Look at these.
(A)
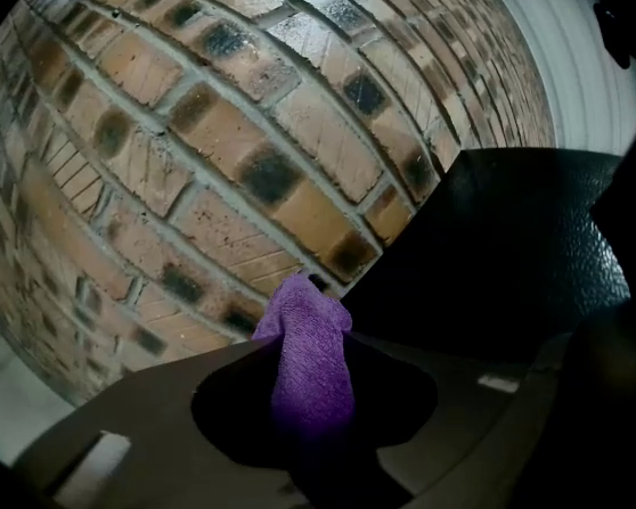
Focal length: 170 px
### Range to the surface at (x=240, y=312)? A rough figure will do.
about 162 mm

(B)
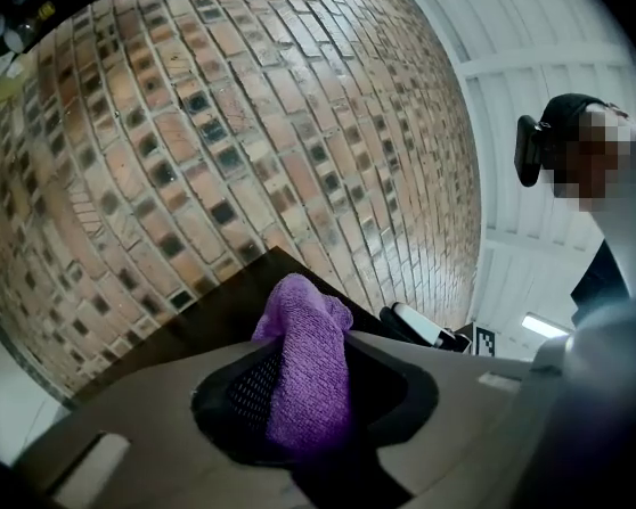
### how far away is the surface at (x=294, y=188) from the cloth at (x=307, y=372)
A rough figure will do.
about 345 mm

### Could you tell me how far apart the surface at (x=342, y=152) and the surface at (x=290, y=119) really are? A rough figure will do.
about 145 mm

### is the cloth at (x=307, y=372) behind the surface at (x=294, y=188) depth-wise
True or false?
false

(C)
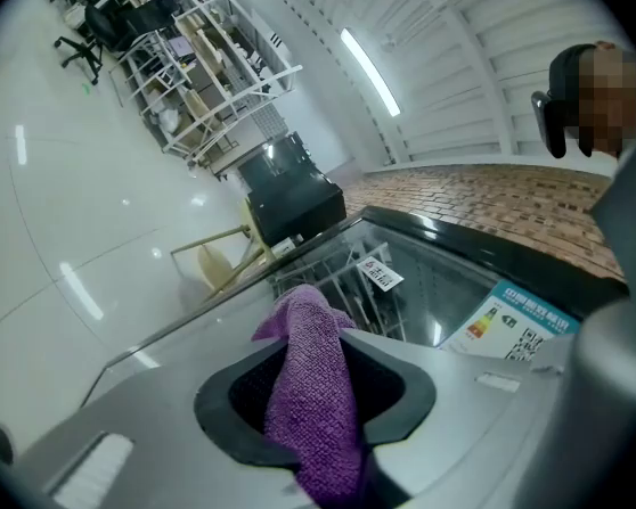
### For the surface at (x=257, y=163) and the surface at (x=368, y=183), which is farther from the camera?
the surface at (x=257, y=163)

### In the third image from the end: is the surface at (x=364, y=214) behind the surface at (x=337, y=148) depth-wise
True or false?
true

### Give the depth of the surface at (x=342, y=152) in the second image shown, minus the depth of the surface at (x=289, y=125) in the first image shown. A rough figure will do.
267 mm

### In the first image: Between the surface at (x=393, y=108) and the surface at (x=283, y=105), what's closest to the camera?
the surface at (x=283, y=105)

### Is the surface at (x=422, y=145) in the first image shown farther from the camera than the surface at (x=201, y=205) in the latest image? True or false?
false

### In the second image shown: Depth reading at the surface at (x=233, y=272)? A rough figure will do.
about 340 mm

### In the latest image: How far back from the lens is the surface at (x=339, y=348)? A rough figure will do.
about 85 mm

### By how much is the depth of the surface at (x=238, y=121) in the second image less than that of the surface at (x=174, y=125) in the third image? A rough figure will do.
1125 mm

